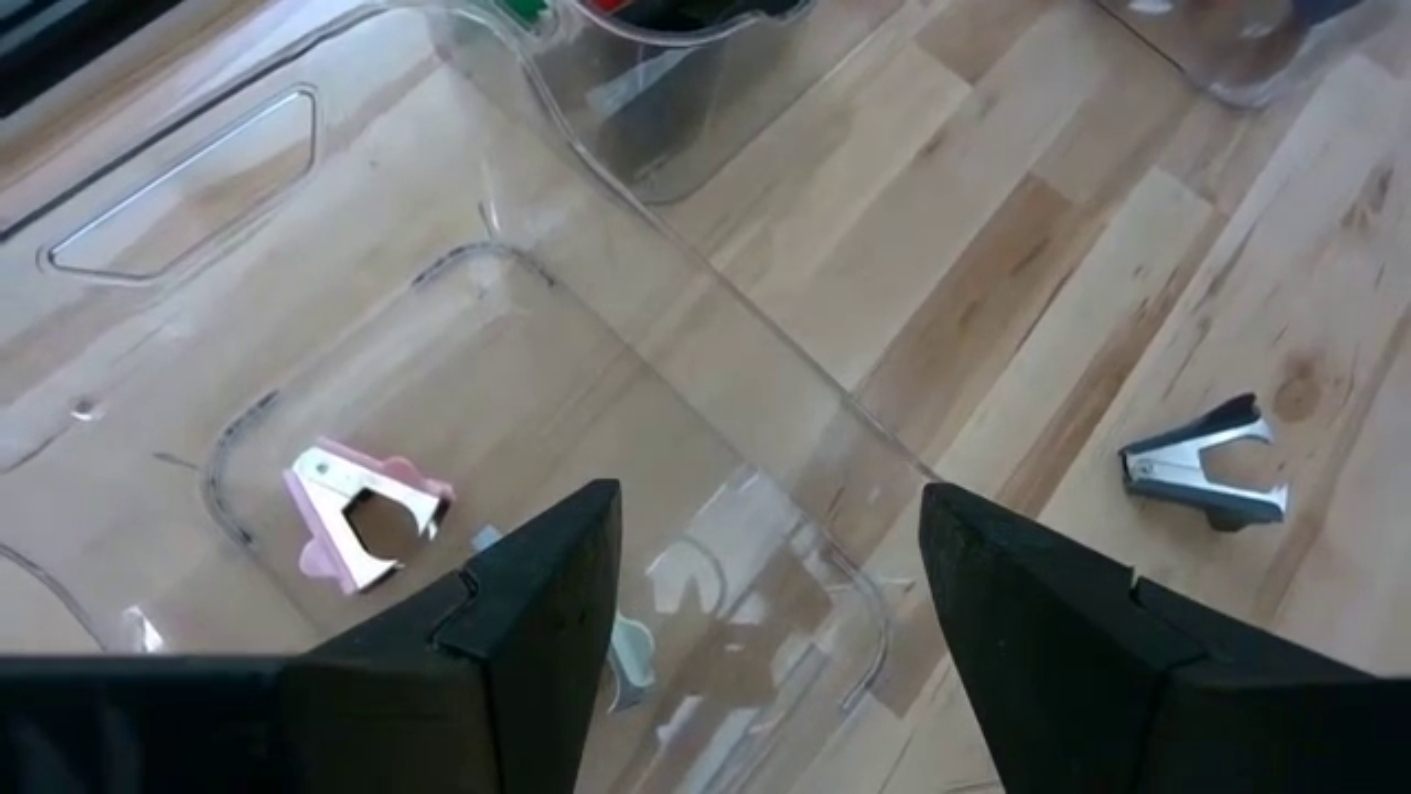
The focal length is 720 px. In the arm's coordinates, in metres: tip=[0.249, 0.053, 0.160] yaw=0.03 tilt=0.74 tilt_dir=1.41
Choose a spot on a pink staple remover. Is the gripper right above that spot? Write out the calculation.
Pink staple remover: at (331, 475)
Where the gripper would land: (664, 620)
Gap right in the picture ≈ -0.118 m
Gap up in the picture ≈ 0.046 m
Picture right, in the arm's axes = (cos(yaw), sin(yaw)) = (cos(0.03), sin(0.03)) = (1.000, 0.030)
Picture up, in the arm's axes = (-sin(yaw), cos(yaw)) = (-0.030, 1.000)
Move = gap right * picture right + gap up * picture up = -0.118 * (1.000, 0.030) + 0.046 * (-0.030, 1.000) = (-0.119, 0.042) m
New position = tip + move = (0.249, 0.053) + (-0.119, 0.042) = (0.130, 0.095) m
Distance to move = sqrt((-0.119)^2 + 0.042^2) = 0.126 m
Lined up (within 0.02 m)? 0.126 >= 0.02, so no
